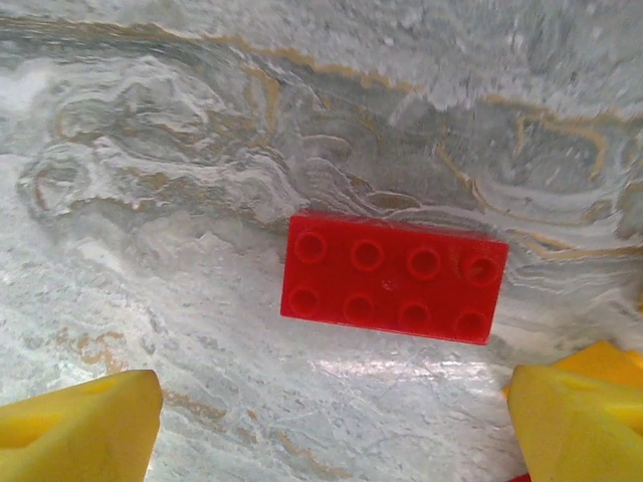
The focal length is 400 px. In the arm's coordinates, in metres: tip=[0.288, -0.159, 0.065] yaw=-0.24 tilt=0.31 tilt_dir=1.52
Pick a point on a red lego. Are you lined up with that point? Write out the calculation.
Red lego: pixel (358, 271)
Where the gripper would land: (340, 320)
Error right in the picture ≈ 0.006 m
Error up in the picture ≈ 0.023 m
Picture right, in the arm's axes = (cos(yaw), sin(yaw)) = (cos(-0.24), sin(-0.24)) = (0.971, -0.238)
Picture up, in the arm's axes = (-sin(yaw), cos(yaw)) = (0.238, 0.971)
Move = error right × picture right + error up × picture up = 0.006 × (0.971, -0.238) + 0.023 × (0.238, 0.971) = (0.011, 0.021) m
Target = tip + move = (0.288, -0.159) + (0.011, 0.021) = (0.299, -0.138) m
Distance to move = √(0.011² + 0.021²) = 0.024 m
Lined up (within 0.02 m)? 0.024 ≥ 0.02, so no
